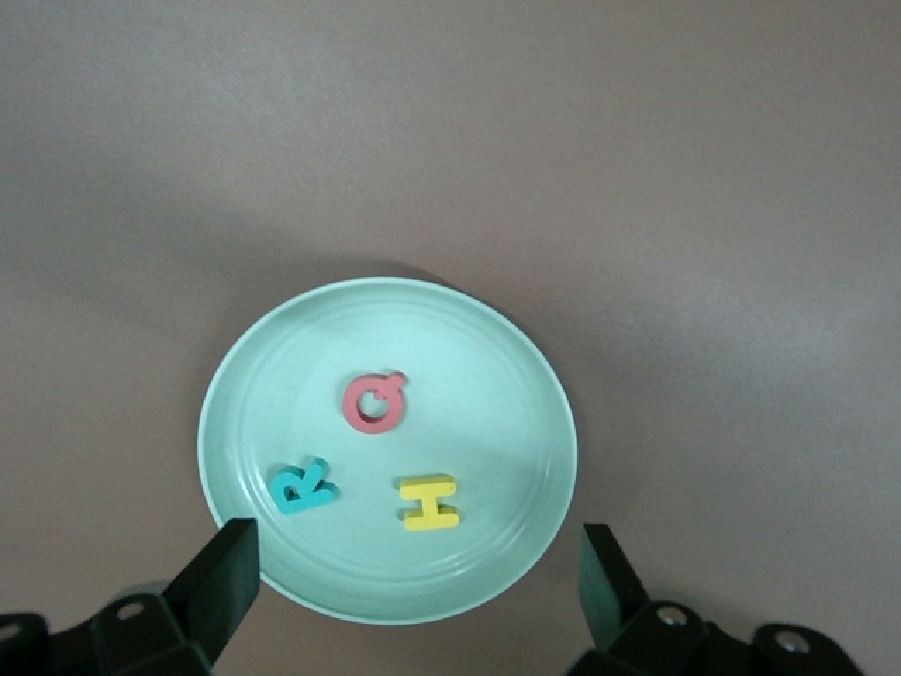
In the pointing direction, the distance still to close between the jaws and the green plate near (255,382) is 0.130m.
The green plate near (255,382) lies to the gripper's left.
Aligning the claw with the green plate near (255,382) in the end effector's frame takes 0.097m to the left and 0.030m up.
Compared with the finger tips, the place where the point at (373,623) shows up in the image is lower.
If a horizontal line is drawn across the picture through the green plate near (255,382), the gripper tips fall below it.
